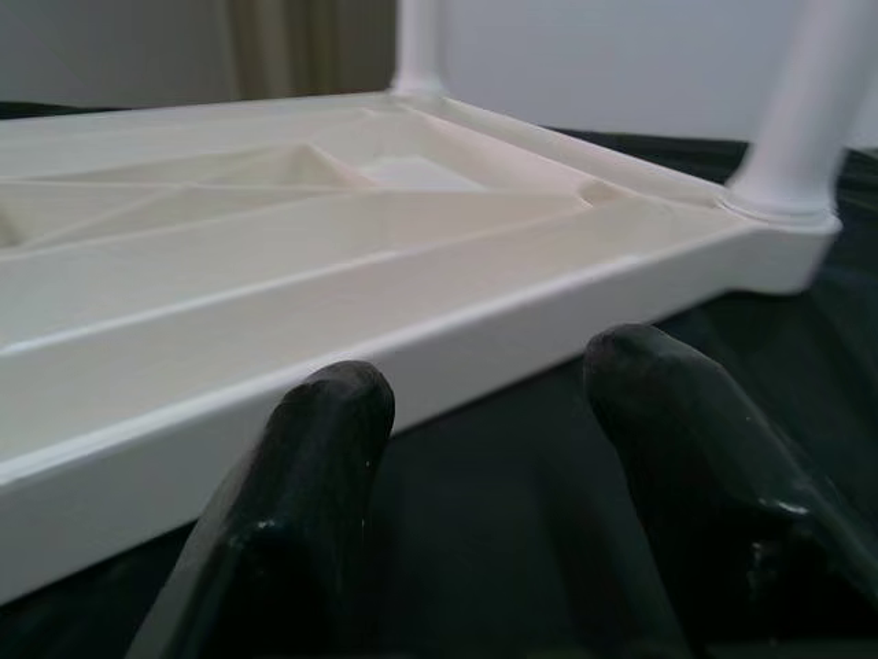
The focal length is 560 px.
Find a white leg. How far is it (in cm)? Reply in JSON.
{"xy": [419, 30], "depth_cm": 39.9}
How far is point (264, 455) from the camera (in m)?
0.067
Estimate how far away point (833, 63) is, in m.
0.209
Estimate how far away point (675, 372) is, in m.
0.075
